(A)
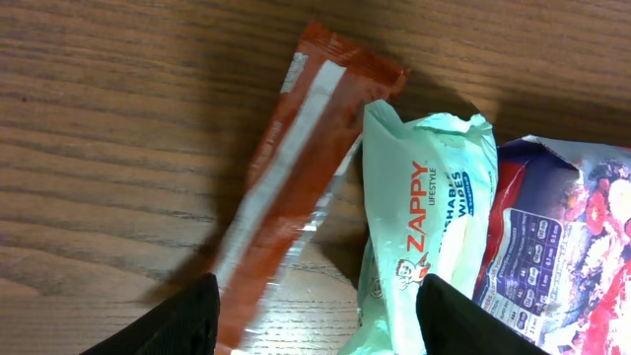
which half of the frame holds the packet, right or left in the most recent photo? right
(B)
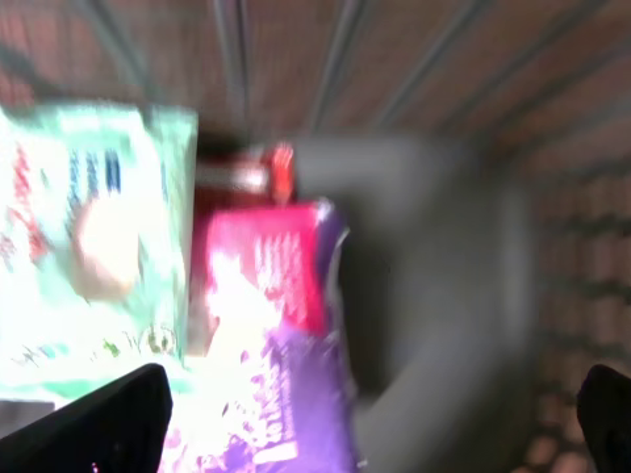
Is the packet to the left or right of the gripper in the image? left
